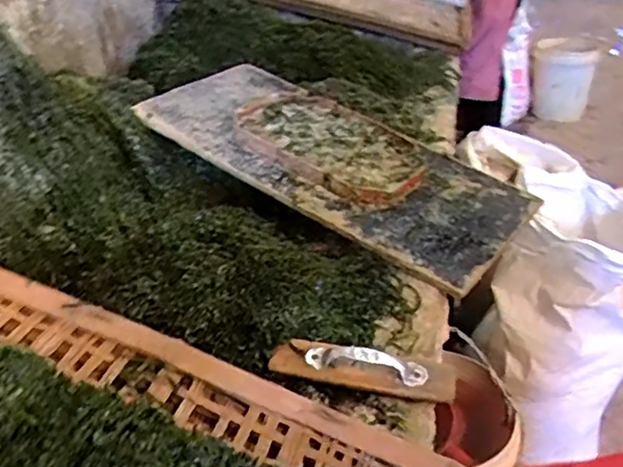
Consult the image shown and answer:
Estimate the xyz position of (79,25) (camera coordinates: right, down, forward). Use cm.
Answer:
(-62.6, -56.1, 158.3)

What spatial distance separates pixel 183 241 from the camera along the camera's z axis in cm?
83.1

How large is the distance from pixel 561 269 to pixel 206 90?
2.696 ft

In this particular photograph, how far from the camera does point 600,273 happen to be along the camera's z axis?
1.163 meters

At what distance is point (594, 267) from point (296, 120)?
650 mm

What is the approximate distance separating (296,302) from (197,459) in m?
0.302

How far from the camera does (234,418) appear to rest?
0.572 m

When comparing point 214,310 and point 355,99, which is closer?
point 214,310

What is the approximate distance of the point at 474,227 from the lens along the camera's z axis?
40.22 inches

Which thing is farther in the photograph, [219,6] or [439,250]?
[219,6]

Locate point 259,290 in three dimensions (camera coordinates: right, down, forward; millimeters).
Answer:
(-67, 73, 762)

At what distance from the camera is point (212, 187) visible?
3.811 ft

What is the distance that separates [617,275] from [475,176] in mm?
336

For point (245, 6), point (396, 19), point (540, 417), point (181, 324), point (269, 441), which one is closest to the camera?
point (269, 441)

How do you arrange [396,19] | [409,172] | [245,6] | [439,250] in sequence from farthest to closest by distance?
1. [396,19]
2. [245,6]
3. [409,172]
4. [439,250]

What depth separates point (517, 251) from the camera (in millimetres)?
1207

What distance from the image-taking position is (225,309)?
73.9cm

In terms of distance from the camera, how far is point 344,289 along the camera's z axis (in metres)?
0.850

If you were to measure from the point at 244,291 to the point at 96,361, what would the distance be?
0.219m

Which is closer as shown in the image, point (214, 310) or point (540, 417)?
point (214, 310)

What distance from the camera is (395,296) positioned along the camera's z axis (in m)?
0.877

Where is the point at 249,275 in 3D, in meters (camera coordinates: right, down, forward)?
(-0.081, 0.055, 0.767)

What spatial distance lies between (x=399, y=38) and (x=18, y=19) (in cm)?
122.7
